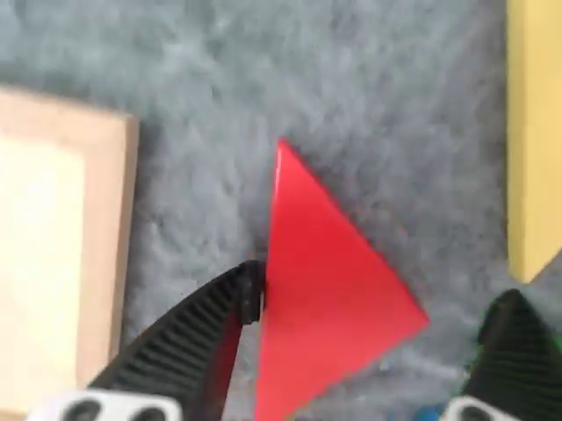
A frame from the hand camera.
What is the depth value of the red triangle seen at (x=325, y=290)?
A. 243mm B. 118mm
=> B
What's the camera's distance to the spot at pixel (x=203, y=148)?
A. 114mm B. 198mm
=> A
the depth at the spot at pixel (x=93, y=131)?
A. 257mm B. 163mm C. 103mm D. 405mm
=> C
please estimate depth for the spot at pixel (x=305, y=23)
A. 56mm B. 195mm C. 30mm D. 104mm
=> D
